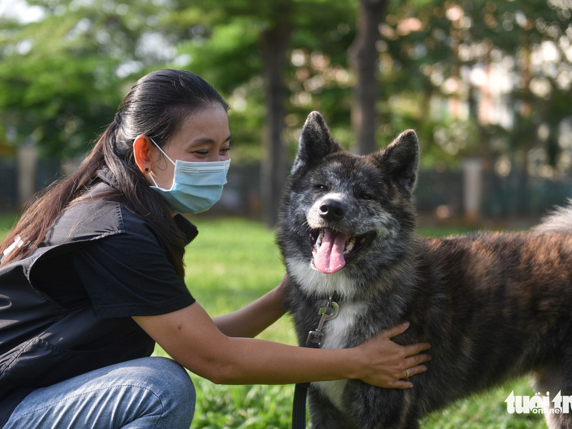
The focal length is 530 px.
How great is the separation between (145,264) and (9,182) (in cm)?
1721

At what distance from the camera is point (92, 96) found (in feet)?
61.2

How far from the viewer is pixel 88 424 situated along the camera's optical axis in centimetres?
210

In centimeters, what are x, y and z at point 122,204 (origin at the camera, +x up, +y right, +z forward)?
(4, -68, 219)

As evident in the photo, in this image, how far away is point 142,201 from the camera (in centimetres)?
227

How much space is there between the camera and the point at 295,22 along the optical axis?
50.0ft

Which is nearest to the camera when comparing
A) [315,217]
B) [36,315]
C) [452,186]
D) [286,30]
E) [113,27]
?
[36,315]

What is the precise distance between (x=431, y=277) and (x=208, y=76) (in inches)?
611

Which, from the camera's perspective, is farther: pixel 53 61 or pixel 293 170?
pixel 53 61

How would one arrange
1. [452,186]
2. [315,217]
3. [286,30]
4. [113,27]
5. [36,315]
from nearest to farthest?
[36,315] → [315,217] → [286,30] → [452,186] → [113,27]

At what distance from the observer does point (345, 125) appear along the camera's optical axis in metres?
19.7

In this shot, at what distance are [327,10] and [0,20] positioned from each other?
33.4ft

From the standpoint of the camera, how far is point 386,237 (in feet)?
8.82

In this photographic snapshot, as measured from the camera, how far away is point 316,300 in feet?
9.01

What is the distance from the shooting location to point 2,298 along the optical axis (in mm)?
2128

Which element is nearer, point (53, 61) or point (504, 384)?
point (504, 384)

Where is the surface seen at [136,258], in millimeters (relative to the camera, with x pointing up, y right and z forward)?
(-174, -586, 2072)

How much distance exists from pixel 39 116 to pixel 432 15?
13.9m

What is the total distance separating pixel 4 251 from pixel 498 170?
759 inches

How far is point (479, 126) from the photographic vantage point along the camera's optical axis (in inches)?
977

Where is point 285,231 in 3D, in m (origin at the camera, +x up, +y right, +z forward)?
(-0.09, 0.00, 2.82)

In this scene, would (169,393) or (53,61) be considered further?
(53,61)

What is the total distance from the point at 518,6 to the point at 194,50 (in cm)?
913
